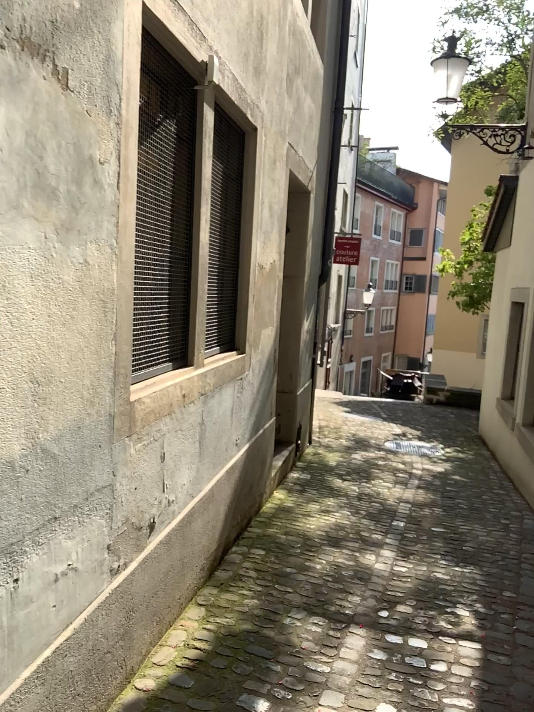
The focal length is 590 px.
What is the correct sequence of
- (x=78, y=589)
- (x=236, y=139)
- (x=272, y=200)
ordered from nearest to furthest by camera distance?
(x=78, y=589) < (x=236, y=139) < (x=272, y=200)

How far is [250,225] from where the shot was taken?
11.4 ft

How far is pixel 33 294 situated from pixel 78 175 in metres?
0.37

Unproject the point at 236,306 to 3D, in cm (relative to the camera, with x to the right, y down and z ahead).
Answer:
(-18, -28, 345)

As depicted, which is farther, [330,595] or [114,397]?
[330,595]

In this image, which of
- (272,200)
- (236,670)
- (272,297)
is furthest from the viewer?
(272,297)

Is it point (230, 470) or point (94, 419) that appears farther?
point (230, 470)

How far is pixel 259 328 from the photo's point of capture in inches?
154

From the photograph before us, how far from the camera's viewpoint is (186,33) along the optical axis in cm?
224

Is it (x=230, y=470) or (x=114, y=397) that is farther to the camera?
(x=230, y=470)

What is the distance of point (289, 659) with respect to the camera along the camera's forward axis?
93.9 inches

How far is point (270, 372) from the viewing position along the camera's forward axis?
4609 millimetres

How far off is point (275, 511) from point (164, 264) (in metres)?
2.42

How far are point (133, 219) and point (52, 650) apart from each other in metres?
1.32

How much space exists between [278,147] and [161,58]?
186cm

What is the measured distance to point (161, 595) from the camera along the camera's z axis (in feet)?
8.06

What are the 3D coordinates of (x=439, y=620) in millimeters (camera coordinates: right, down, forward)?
(808, 1256, 2797)

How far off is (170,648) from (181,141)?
205cm

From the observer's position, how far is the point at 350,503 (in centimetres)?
460

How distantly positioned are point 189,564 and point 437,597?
1.28 metres

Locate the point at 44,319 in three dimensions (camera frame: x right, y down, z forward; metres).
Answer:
(-0.56, -0.09, 1.48)

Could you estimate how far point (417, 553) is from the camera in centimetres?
364

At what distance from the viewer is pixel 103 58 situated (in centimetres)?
165
